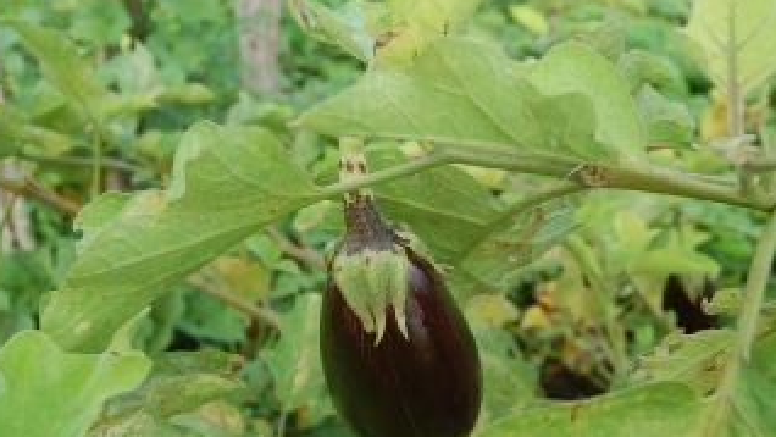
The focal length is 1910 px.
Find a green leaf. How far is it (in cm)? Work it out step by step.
Pixel: (459, 103)
Edge pixels: (308, 111), (594, 113)
Apparent size = √((594 − 308)² + (113 − 111)²) = 286 px
Physical size ≈ 10.8 cm
Depth = focal length × physical size ÷ apparent size = 1910 × 10.8 ÷ 286 = 72.1 cm
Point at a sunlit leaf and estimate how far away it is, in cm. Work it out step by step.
Pixel: (174, 230)
Edge pixels: (47, 330), (281, 147)
Apparent size = √((281 − 47)² + (330 − 147)²) = 297 px
Physical size ≈ 12.1 cm
Depth = focal length × physical size ÷ apparent size = 1910 × 12.1 ÷ 297 = 77.8 cm
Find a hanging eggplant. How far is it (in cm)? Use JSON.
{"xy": [396, 345], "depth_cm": 89.5}
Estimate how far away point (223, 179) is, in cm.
76.1
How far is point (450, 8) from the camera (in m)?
0.82
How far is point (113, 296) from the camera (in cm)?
82.5
